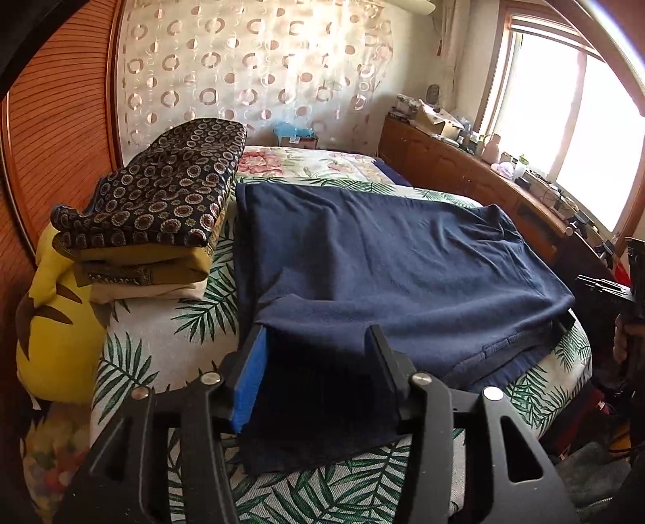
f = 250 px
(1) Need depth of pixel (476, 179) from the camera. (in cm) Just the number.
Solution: 123.6
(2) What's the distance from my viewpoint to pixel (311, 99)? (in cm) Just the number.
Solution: 166.0
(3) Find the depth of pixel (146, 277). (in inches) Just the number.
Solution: 6.9
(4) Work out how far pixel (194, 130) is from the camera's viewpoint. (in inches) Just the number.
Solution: 12.1
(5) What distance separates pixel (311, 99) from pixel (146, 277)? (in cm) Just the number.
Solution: 203.5
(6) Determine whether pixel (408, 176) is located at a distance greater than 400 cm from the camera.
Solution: no
